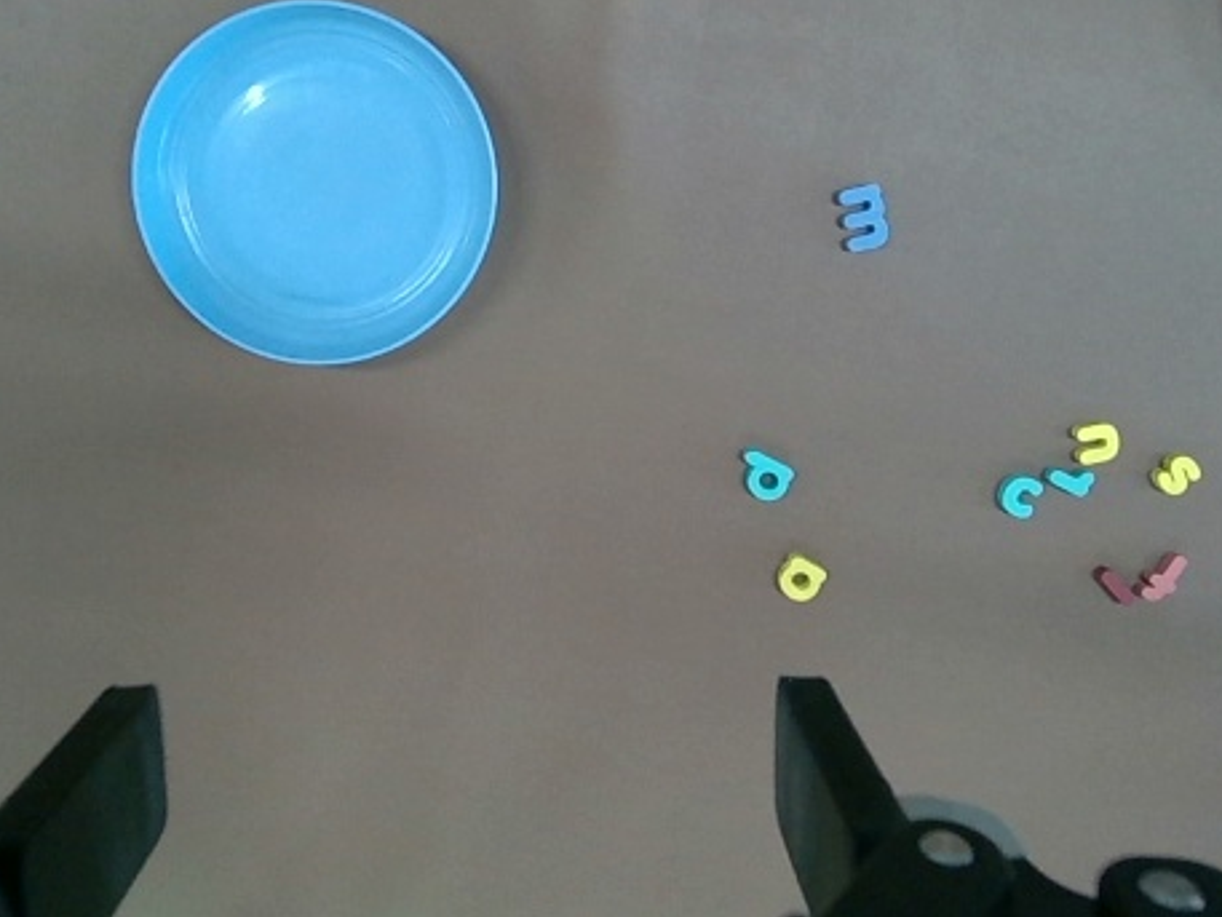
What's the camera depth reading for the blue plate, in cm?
58.2
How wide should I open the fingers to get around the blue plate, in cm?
19.9
